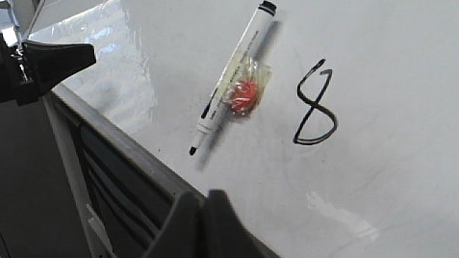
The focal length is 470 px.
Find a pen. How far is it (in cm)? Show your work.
Location: (250, 40)
Edges: (191, 155), (270, 3)
Size in pixels = √((270 - 191)² + (155 - 3)²) = 171 px
True size ≈ 14.9 cm
Distance = focal length × true size / size in pixels = 470 × 14.9 / 171 = 41.0 cm
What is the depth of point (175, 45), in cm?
51.3
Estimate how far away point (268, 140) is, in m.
0.356
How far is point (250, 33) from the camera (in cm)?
40.5
